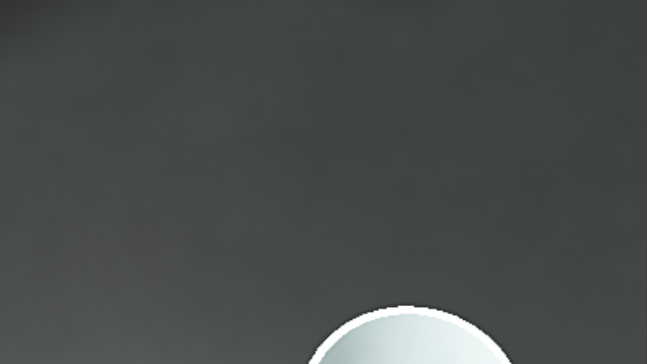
farther item, point (482, 67) vs point (379, 335) ... point (482, 67)
farther item, point (458, 359) vs point (20, 71) ... point (20, 71)
farther item, point (317, 253) vs point (363, 334) ... point (317, 253)
point (217, 287) distance to camera (centimeters) ... 70.9
3D dist point (317, 253) to point (379, 335) (centimeters) ... 12.1
